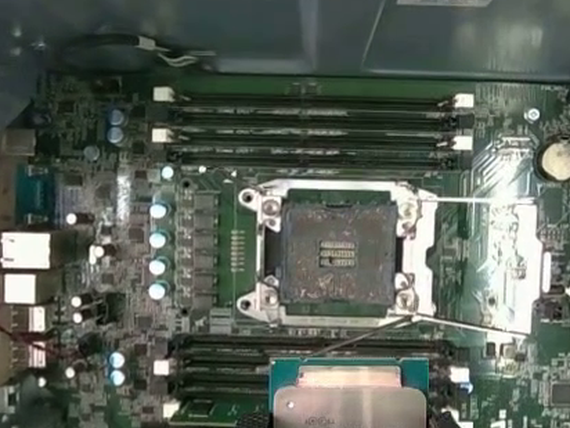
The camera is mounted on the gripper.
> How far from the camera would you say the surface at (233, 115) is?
The depth is 28.3 centimeters.
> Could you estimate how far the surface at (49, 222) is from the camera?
Approximately 28.9 centimeters.
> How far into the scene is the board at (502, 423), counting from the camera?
The depth is 28.3 centimeters.
